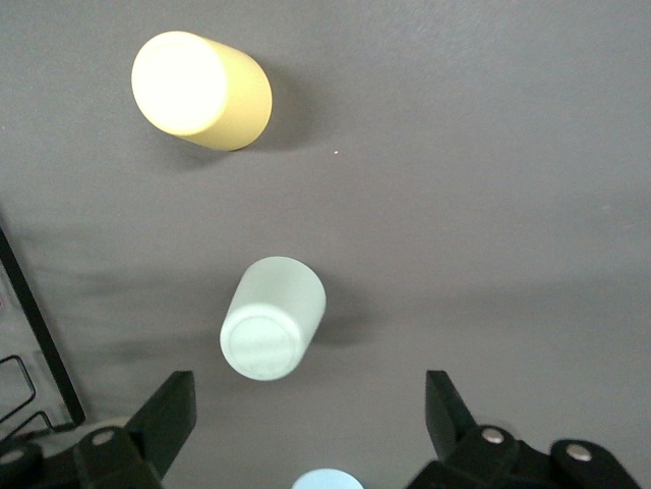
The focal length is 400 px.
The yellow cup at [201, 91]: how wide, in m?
About 0.061 meters across.
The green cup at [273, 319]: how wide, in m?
About 0.063 meters across.
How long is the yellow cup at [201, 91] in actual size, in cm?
Around 10.0 centimeters, longest side.
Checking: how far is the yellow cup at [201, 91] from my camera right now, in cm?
Around 22.3 centimeters.
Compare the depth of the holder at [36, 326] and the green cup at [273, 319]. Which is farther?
I think the holder.
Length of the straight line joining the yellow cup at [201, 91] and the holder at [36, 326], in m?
Somewhere around 0.277 meters.
